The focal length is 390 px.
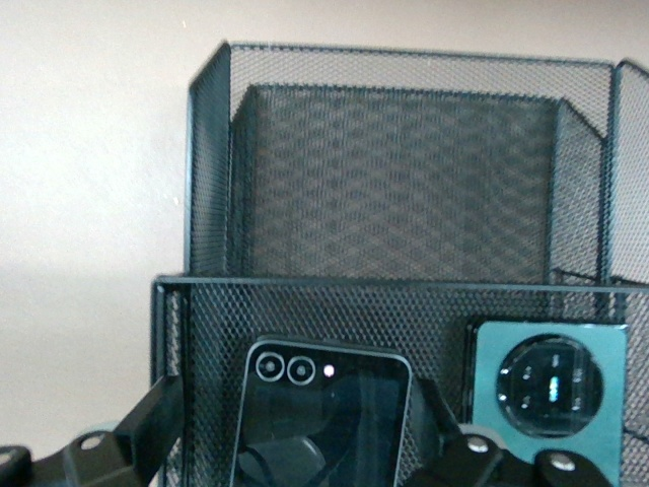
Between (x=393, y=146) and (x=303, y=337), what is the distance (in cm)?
19.0

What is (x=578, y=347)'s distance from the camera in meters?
0.172

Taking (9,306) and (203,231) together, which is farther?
(9,306)

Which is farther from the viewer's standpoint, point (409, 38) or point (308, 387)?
point (409, 38)

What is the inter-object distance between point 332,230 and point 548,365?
0.179 meters

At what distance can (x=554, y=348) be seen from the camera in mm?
172

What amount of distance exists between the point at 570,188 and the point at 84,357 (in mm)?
395

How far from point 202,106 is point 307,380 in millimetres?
138

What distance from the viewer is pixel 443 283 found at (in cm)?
16.8

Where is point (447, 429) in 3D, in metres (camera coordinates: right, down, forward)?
(0.036, 0.054, 0.115)

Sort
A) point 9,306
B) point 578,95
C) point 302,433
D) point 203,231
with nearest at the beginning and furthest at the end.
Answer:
1. point 302,433
2. point 203,231
3. point 578,95
4. point 9,306

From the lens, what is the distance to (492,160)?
311mm

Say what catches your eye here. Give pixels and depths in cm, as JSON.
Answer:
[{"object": "dark-green phone", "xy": [548, 399], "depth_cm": 17.1}, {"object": "small black square phone", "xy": [319, 418], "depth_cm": 16.9}]

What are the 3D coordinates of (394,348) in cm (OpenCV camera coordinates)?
(3.1, 4.7, 17.9)

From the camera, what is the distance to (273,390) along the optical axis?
0.169 metres

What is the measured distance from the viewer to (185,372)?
0.175m

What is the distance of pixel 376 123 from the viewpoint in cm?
30.8

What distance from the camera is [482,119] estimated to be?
12.20 inches
